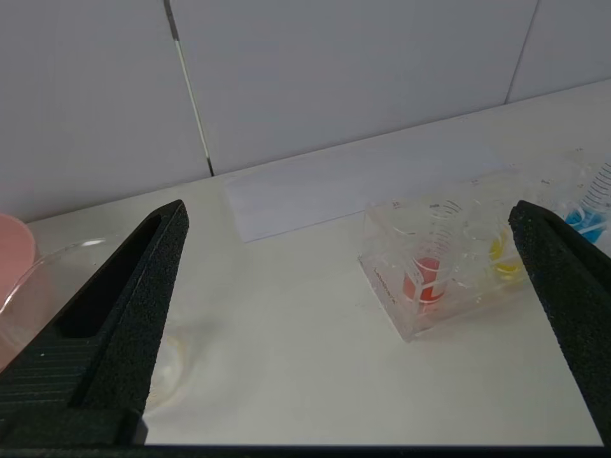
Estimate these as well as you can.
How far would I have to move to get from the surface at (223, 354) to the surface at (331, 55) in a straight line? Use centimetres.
Around 31.0 centimetres

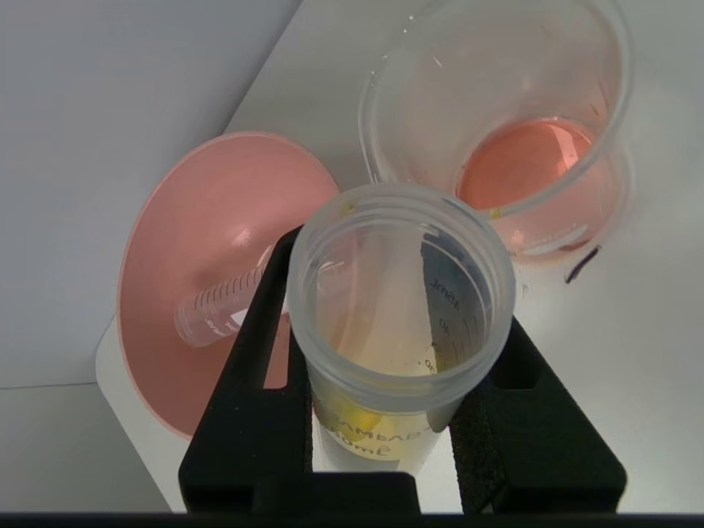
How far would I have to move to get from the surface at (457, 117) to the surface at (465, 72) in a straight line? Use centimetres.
Around 3.6 centimetres

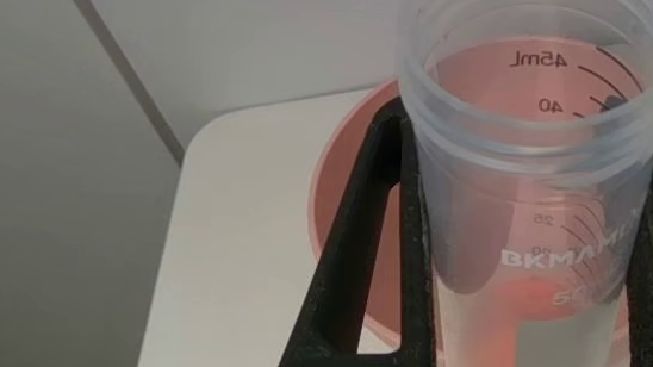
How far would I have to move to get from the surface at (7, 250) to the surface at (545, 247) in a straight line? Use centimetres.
Around 48.9 centimetres

